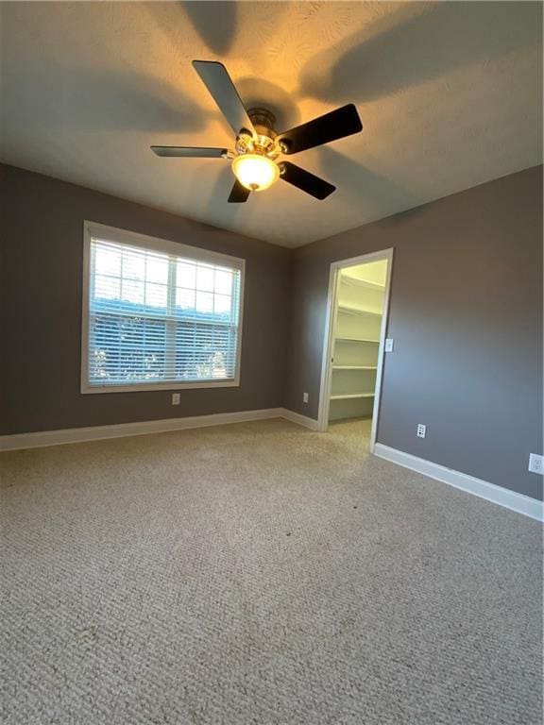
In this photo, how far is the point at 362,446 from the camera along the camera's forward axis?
322 centimetres

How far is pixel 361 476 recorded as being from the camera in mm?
2467

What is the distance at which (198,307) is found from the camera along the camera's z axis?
3.43 m

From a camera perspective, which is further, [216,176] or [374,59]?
[216,176]

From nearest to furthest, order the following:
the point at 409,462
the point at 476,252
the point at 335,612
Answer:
the point at 335,612
the point at 476,252
the point at 409,462

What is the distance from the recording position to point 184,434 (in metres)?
3.24

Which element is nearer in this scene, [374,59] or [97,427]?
[374,59]

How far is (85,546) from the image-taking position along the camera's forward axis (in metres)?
1.47

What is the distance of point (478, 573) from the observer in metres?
1.45

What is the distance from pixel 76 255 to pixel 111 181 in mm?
727

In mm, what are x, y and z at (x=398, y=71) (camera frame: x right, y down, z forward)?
(603, -1394, 1405)

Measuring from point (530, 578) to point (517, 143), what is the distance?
2446mm

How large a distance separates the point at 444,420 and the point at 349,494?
1056 mm

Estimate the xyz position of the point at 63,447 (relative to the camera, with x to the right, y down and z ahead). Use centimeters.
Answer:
(-189, 78, 267)

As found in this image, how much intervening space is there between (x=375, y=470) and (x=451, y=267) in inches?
72.8

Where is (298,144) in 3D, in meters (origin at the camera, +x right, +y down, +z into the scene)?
(0.14, -1.15, 1.55)

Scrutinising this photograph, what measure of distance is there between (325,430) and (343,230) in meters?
2.39

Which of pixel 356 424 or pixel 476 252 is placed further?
pixel 356 424

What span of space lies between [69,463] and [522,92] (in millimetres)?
3730

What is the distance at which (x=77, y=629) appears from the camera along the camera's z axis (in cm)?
106

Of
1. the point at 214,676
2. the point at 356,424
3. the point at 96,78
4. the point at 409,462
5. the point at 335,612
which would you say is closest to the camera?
the point at 214,676

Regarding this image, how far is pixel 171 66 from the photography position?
4.75ft

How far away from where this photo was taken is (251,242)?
12.3 feet
